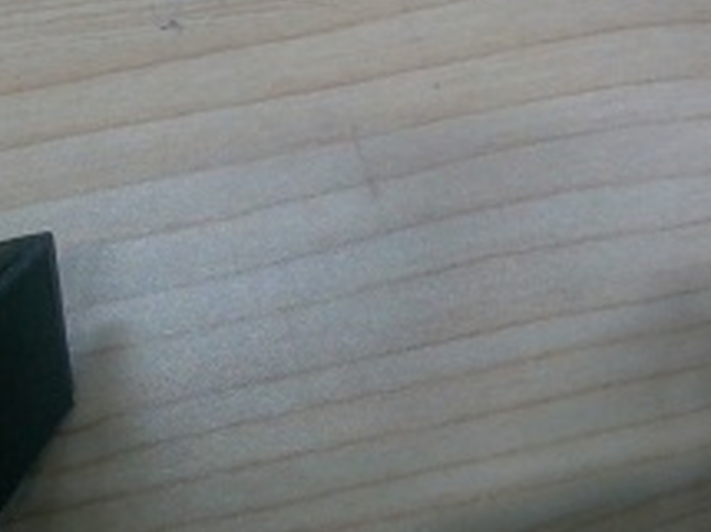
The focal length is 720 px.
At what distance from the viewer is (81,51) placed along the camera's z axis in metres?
0.12

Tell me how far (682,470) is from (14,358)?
0.08 meters

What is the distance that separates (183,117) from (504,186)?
0.05 metres

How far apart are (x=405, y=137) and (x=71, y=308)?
0.189ft

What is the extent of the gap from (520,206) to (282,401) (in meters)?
0.05

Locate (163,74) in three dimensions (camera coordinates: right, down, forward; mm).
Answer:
(-32, -32, 120)

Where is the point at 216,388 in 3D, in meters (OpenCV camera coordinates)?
(-0.019, 0.017, 0.100)

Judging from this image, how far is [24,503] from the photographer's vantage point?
3.72 inches

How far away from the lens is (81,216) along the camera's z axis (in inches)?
4.33

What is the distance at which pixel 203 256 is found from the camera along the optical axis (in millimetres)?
108

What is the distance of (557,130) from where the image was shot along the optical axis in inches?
4.61

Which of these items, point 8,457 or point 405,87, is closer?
point 8,457

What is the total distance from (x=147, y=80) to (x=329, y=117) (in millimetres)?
32

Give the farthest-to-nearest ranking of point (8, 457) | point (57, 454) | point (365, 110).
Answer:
point (365, 110) → point (57, 454) → point (8, 457)

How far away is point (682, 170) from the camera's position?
0.12 meters

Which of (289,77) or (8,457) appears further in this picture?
(289,77)

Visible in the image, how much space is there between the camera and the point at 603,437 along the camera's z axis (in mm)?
99

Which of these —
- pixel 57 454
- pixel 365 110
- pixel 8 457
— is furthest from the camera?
pixel 365 110

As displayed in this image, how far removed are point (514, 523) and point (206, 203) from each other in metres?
0.06

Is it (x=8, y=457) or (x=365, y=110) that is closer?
(x=8, y=457)

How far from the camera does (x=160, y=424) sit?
3.88 inches

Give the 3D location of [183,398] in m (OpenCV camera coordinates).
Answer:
(-0.024, 0.018, 0.100)

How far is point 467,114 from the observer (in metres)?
0.12
